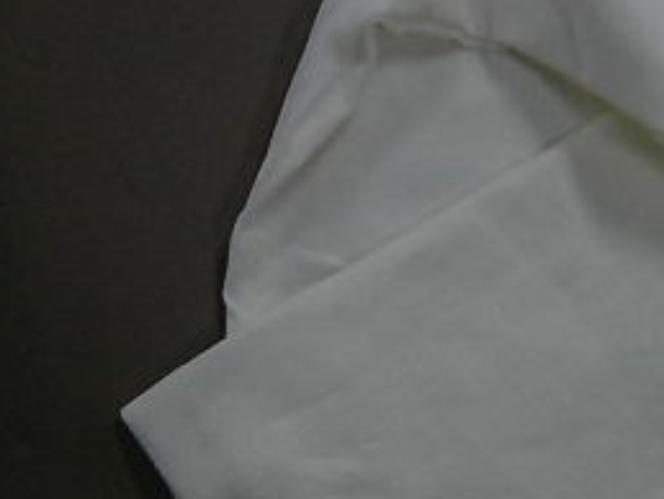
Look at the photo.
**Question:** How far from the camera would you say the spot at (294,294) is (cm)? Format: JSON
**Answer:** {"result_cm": 29.3}

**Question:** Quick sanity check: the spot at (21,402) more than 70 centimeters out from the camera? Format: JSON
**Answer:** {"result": false}

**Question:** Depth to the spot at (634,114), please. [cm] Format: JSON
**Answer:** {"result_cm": 30.6}

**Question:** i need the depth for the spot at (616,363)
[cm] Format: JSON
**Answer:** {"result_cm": 29.3}

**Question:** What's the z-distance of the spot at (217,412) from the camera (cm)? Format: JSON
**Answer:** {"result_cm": 28.5}

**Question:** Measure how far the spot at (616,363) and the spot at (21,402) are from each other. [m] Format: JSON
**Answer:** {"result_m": 0.144}

